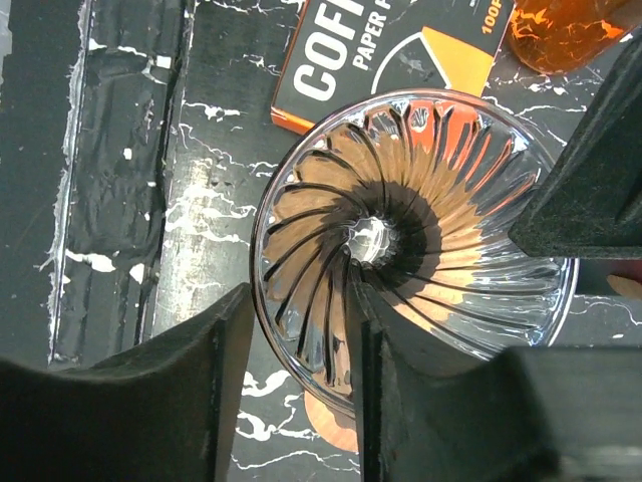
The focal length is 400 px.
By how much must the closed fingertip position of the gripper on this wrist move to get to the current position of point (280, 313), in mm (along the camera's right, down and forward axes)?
(-9, 12, 16)

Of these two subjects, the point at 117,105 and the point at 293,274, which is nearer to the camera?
the point at 293,274

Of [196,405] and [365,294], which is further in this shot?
[365,294]

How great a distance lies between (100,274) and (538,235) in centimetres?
31.1

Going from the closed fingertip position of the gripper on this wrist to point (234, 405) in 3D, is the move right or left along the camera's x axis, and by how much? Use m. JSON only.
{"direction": "left", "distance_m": 0.019}

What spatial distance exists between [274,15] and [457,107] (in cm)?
21.2

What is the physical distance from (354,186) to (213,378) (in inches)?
4.25

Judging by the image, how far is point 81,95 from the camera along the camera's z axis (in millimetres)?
298

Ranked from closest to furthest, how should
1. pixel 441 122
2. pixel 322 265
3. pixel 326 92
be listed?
pixel 441 122, pixel 322 265, pixel 326 92

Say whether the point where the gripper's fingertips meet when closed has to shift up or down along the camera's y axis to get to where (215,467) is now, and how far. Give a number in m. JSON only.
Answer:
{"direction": "down", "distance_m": 0.038}

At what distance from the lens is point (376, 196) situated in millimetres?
181

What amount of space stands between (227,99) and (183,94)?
1.34 inches

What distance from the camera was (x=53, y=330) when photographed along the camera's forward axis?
1.024ft

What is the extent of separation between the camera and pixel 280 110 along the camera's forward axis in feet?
0.849

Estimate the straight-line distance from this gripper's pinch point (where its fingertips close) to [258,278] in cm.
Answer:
2.2

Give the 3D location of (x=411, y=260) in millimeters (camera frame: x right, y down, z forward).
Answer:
(42, 7, 186)

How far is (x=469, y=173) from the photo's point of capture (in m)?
0.172

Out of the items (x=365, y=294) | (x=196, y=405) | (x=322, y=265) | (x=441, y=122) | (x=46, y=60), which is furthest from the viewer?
(x=46, y=60)

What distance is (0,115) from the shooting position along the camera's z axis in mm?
294

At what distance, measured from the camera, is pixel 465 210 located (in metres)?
0.180

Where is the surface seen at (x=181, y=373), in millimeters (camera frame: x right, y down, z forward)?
(-25, 23, 70)

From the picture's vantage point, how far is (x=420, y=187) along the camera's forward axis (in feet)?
0.582

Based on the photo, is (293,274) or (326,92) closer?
(293,274)

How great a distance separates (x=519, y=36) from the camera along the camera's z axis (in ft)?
1.040

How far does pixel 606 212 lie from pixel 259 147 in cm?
25.0

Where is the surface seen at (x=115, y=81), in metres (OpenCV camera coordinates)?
(-0.159, -0.125, 0.301)

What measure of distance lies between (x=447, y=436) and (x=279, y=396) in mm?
304
